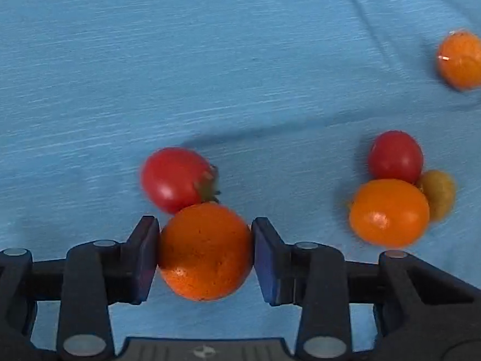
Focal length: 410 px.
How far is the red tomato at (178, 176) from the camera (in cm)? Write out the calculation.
Actual span ≈ 3.2 cm
Edge pixels: (144, 192), (210, 163)
Span in the image = √((210 − 144)² + (192 − 163)²) = 72 px
Depth = focal length × actual span ÷ span in the image = 410 × 3.2 ÷ 72 = 18.2 cm
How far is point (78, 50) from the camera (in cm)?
21.7
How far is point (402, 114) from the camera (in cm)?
22.4
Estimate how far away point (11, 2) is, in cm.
22.6
